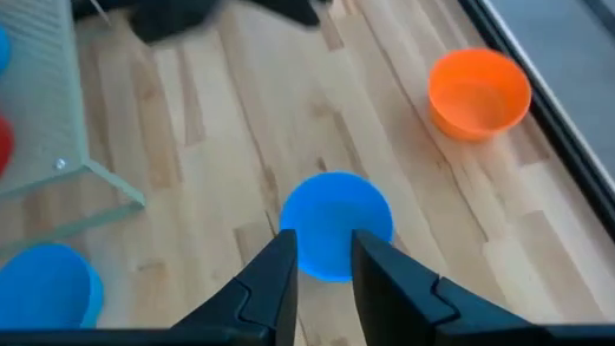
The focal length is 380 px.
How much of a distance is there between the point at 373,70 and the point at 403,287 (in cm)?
50.0

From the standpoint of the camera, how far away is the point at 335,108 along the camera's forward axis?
1.706 ft

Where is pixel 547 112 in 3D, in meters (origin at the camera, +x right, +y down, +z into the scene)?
(0.296, -0.074, 0.484)

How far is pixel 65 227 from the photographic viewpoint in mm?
470

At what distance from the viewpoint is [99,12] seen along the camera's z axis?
563 mm

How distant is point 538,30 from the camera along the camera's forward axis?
158.4 centimetres

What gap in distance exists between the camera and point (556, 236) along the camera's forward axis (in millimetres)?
439

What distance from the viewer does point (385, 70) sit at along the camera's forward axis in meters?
0.540

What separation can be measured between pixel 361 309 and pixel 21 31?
1.643 feet

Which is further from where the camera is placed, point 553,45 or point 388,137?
point 553,45

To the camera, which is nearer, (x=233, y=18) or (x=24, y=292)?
(x=24, y=292)

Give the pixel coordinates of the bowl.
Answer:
(332, 224)

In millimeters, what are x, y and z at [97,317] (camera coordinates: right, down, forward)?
(-237, 162, 418)

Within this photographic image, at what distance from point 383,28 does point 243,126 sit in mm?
250

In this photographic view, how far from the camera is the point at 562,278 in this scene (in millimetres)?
421

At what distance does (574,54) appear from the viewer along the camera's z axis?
153.4cm

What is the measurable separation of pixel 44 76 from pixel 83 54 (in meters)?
0.212

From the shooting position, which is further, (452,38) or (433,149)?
(452,38)
